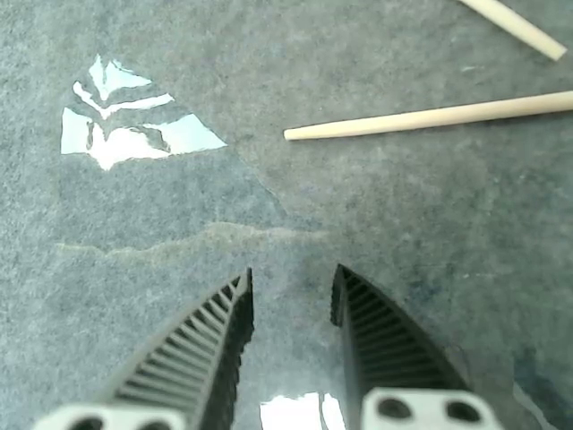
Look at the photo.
The distance from the camera to pixel (x=75, y=346) is 17.3 cm.
Checking pixel (x=404, y=193) against pixel (x=26, y=268), the one with less depth is pixel (x=404, y=193).
In this image, the depth of pixel (x=305, y=293) is roughly 14.6 cm.
